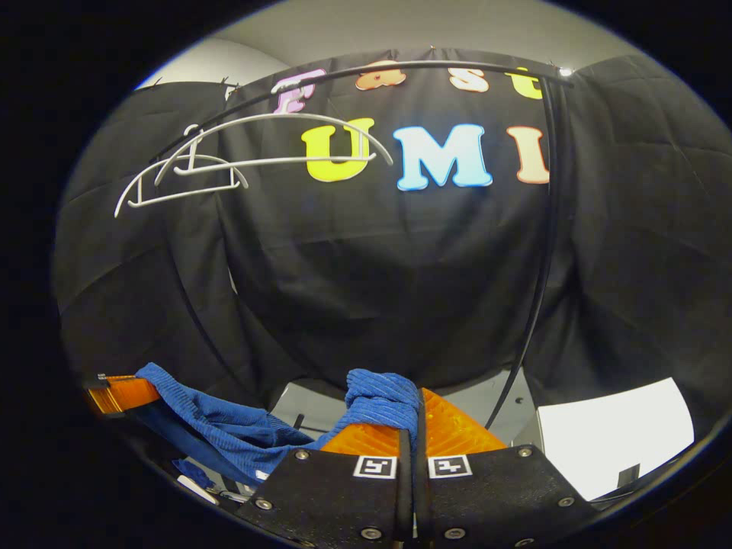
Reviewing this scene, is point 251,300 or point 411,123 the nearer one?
point 411,123

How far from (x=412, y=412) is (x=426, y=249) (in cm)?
81.2

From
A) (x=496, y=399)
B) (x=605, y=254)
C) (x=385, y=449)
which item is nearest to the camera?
(x=385, y=449)

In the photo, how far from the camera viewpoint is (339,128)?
879 millimetres

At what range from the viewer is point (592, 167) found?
536 mm

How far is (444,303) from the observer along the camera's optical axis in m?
0.874

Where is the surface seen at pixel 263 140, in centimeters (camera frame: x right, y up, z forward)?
(-54.6, 73.4, 94.5)

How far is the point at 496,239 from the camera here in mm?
816

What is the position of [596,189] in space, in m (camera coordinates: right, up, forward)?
(0.842, 0.389, 0.543)

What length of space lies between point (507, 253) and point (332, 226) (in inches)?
27.51

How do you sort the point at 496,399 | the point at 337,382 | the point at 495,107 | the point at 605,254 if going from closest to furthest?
the point at 605,254 → the point at 495,107 → the point at 496,399 → the point at 337,382

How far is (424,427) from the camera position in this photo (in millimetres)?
90

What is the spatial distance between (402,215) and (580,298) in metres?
0.840

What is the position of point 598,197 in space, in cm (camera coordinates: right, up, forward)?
(84.1, 34.8, 54.4)

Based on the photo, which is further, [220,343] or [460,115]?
[220,343]

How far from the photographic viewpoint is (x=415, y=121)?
2.543 ft

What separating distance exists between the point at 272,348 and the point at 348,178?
93.6cm

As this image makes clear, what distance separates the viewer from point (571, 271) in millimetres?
756

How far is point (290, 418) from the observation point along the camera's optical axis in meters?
0.905

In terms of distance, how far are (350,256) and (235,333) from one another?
0.680 m

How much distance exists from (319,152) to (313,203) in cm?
27.8

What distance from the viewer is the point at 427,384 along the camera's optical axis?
3.197 feet
